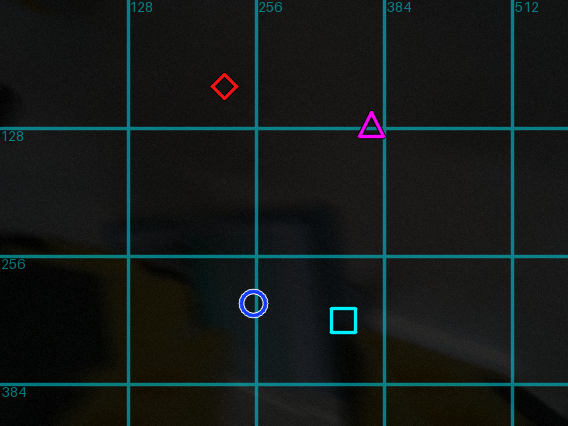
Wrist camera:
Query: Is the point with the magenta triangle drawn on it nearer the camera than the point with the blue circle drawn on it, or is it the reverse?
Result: The point with the magenta triangle drawn on it
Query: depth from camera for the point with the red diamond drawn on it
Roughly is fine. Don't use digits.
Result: One hundred eighty-one millimetres
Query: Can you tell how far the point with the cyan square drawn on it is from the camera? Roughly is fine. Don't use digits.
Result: One hundred seventy-three millimetres
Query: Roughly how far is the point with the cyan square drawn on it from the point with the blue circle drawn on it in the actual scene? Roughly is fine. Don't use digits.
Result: Forty-nine millimetres
